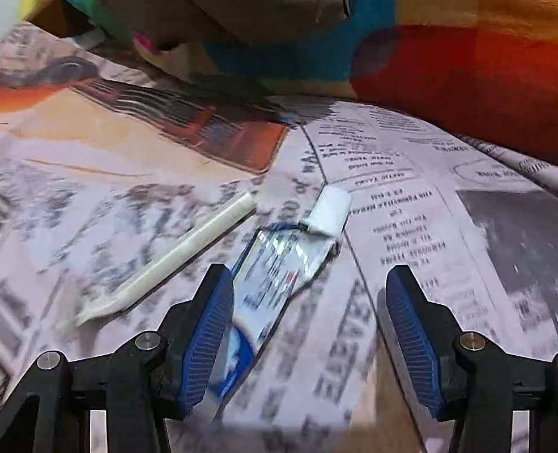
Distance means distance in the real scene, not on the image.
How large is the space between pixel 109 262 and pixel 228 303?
0.080 meters

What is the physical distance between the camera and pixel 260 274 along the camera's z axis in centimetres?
13.2

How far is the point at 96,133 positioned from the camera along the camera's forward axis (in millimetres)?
205

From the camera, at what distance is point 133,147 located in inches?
7.48

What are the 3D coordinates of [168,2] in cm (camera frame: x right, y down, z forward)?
(-5.9, -11.2, 14.5)

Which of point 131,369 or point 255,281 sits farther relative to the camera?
point 255,281

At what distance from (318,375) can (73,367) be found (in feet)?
0.272

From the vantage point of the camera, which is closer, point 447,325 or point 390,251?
point 447,325

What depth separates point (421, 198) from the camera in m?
0.143

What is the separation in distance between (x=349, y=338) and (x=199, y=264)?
69mm

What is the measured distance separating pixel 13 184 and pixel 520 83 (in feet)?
1.142

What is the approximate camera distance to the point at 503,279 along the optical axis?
121 mm

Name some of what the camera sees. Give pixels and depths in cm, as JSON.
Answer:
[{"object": "cream toothbrush-like stick", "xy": [169, 261], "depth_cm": 14.5}, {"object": "multicoloured blanket", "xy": [515, 29], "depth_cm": 14.7}, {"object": "squeezed toothpaste tube", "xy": [280, 267], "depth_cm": 13.2}, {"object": "newspaper-print bedspread", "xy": [515, 267], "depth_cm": 12.1}]

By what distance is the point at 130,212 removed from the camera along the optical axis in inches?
6.59

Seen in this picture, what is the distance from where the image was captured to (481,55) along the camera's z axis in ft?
0.539

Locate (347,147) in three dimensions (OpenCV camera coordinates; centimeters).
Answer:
(3.3, -3.8, 16.4)

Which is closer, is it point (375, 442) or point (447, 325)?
point (447, 325)

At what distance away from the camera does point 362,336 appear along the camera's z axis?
12.3 cm
